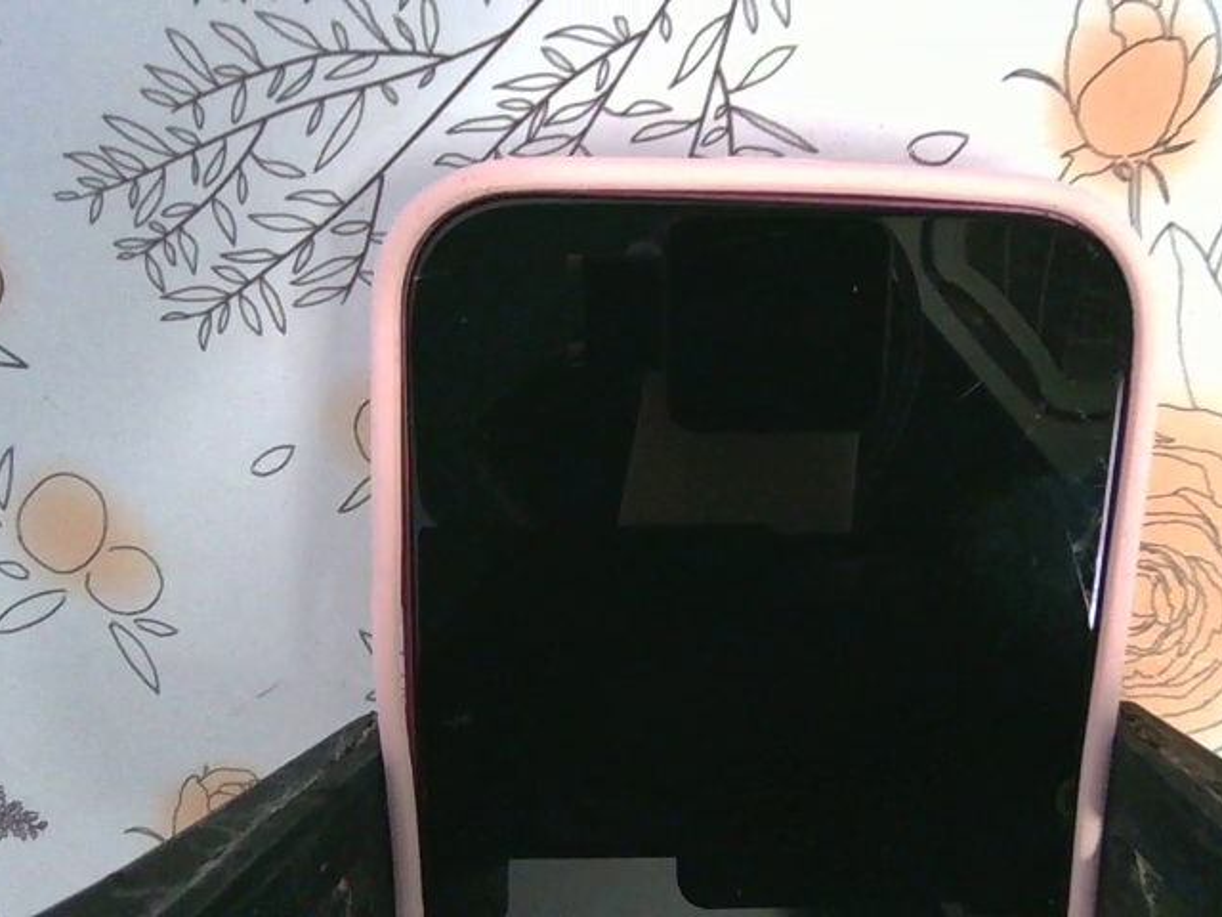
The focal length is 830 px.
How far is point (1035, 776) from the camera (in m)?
0.085
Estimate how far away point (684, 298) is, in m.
0.078
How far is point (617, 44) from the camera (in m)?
0.088
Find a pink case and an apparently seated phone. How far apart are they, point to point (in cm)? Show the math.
Pink case: pixel (718, 180), depth ≈ 7.7 cm
Apparently seated phone: pixel (764, 402), depth ≈ 8.0 cm
Difference in the image plane ≈ 2.1 cm
Depth difference = 8.0 - 7.7 = 0.3 cm
Distance = √(difference in the image plane² + depth difference²) = √(2.1² + 0.3²) = 2.1 cm
